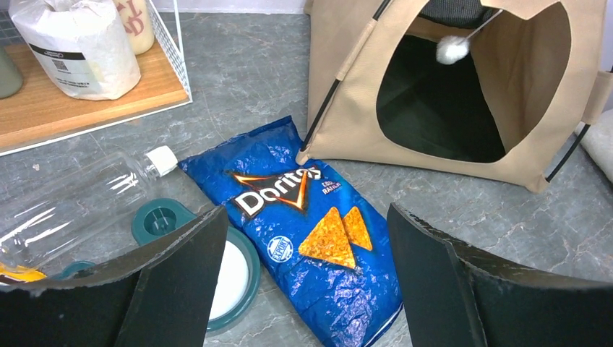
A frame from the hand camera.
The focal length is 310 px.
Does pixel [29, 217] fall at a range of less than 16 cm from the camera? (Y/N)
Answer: N
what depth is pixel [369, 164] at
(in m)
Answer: Roughly 0.488 m from the viewpoint.
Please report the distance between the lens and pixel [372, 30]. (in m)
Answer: Its depth is about 0.326 m.
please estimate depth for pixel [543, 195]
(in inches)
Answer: Somewhere near 20.8 in.
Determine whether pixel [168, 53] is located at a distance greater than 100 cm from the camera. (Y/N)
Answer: N
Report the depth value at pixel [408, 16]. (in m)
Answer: Depth: 0.332 m.
